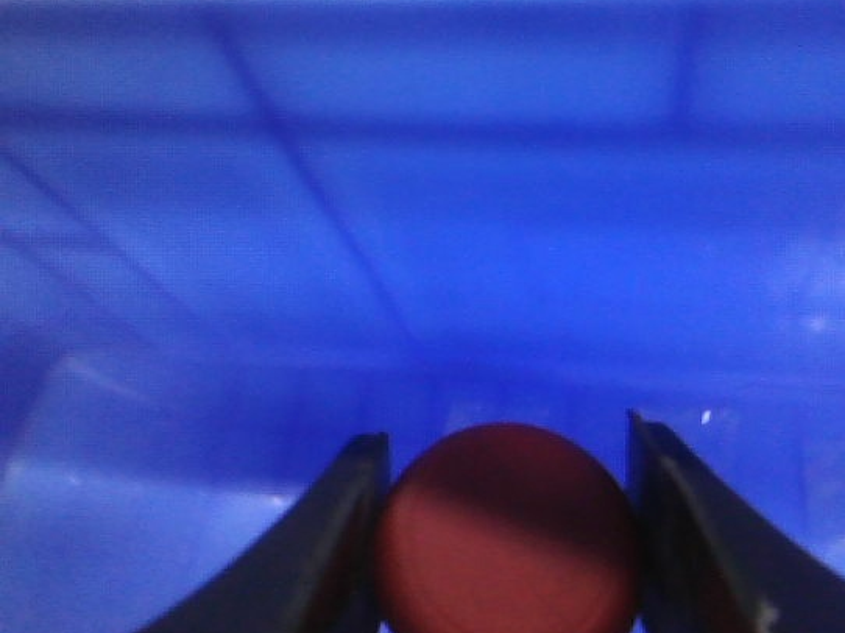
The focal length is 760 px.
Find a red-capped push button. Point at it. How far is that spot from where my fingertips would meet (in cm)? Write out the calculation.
Where the fingertips would meet: at (509, 485), depth ≈ 11.7 cm
Red-capped push button: at (507, 555), depth ≈ 9.6 cm
Ahead = object depth - fingertip depth = 9.6 - 11.7 = -2.1 cm
Right of the fingertips ≈ 0.0 cm
Down from the fingertips ≈ 0.3 cm
Total distance = √(ahead² + right² + down²) = √((-2.1)² + 0.0² + 0.3²) = 2.1 cm
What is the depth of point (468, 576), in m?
0.094
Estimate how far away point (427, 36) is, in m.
0.109
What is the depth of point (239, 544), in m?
0.221
